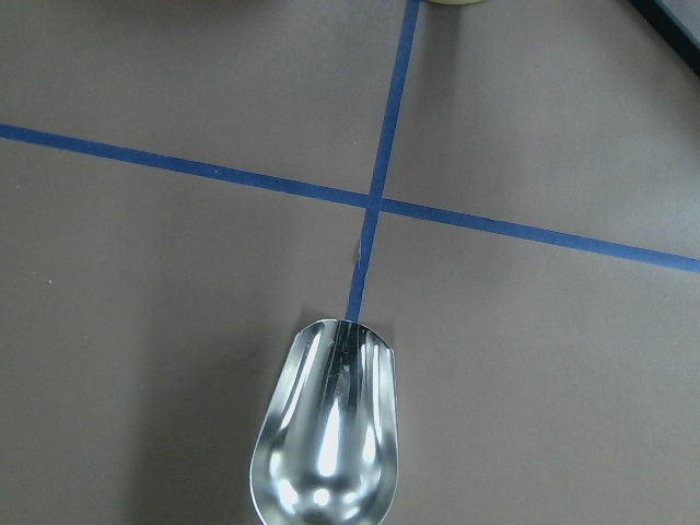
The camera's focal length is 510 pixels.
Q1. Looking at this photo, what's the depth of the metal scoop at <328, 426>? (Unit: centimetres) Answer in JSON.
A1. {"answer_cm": 34.5}

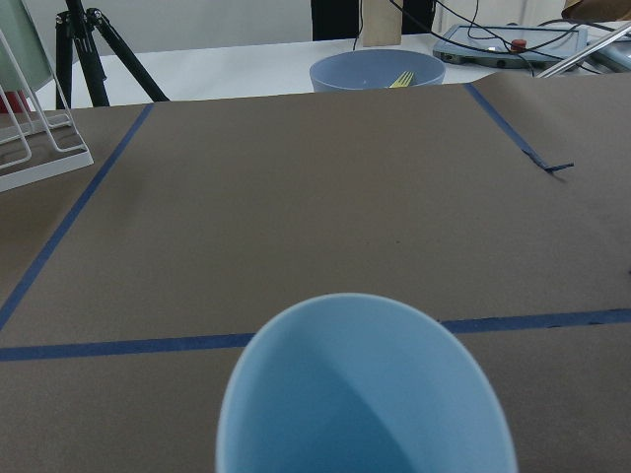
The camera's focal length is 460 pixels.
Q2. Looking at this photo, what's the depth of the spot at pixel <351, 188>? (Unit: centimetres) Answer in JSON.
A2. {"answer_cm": 35.8}

